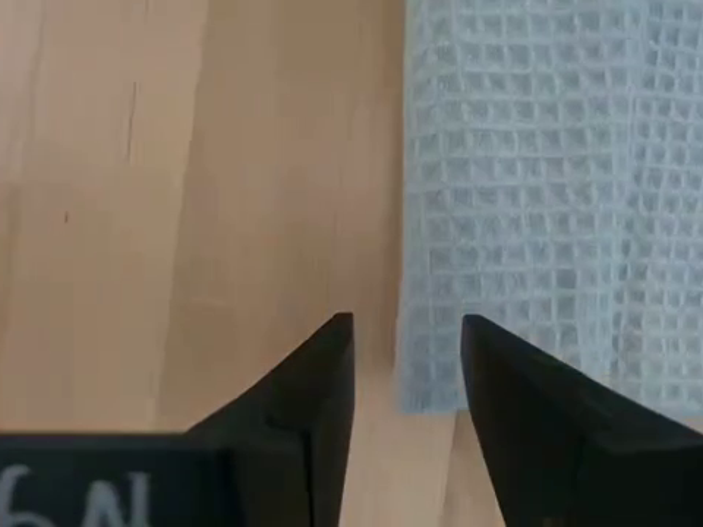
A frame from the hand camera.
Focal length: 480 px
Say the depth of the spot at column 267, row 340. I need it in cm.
approximately 14.4 cm

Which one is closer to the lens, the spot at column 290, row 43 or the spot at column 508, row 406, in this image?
the spot at column 508, row 406

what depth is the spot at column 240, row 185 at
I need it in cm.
approximately 14.3 cm

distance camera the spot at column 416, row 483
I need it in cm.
approximately 15.0 cm

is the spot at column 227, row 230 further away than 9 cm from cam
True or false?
true

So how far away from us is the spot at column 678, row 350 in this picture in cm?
approximately 15.1 cm

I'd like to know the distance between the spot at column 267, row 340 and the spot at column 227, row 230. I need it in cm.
approximately 3.5 cm

